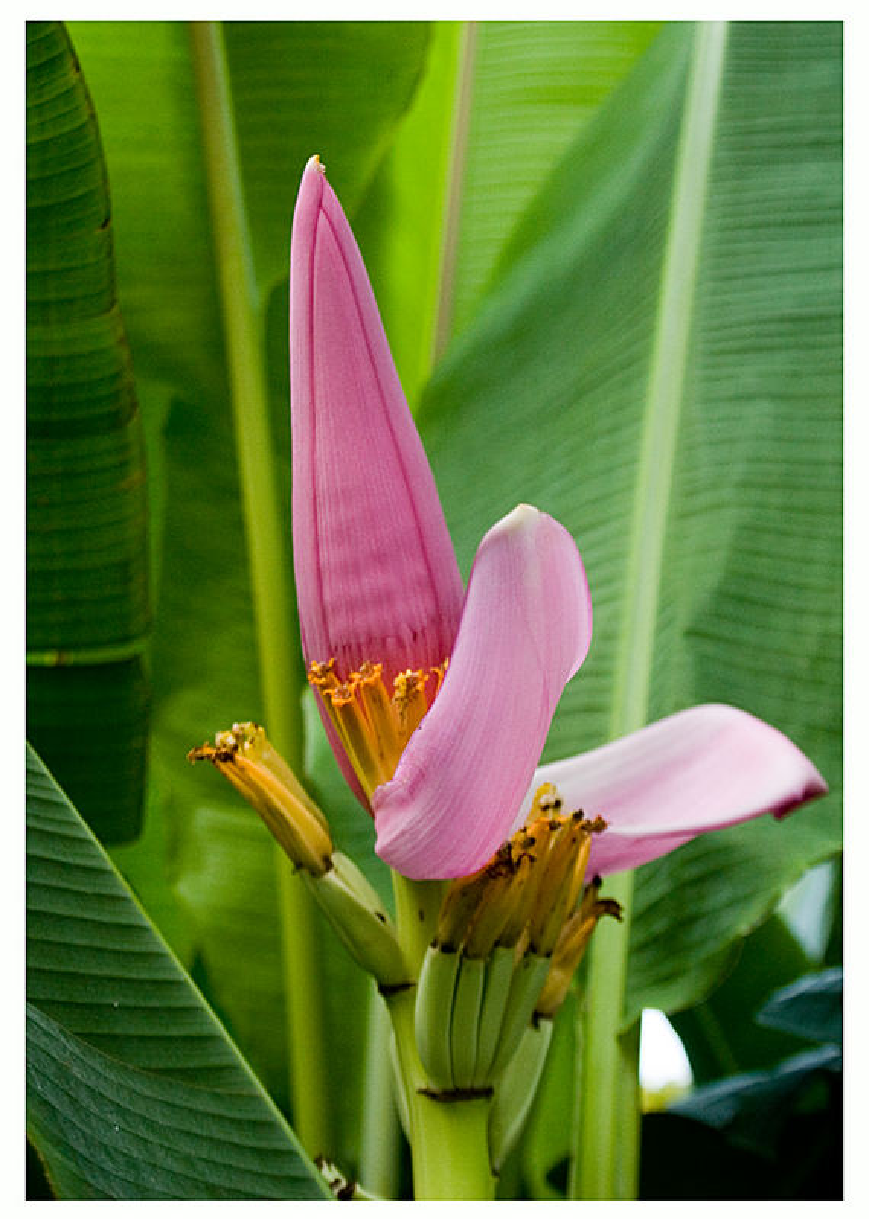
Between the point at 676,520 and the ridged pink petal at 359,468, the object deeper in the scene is the point at 676,520.
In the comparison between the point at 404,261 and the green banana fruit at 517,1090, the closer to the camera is the green banana fruit at 517,1090.
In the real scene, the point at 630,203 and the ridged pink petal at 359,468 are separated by 0.18 m, point to point.
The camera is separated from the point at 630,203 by 0.53 m.
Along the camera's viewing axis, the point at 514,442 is 0.53 m out.
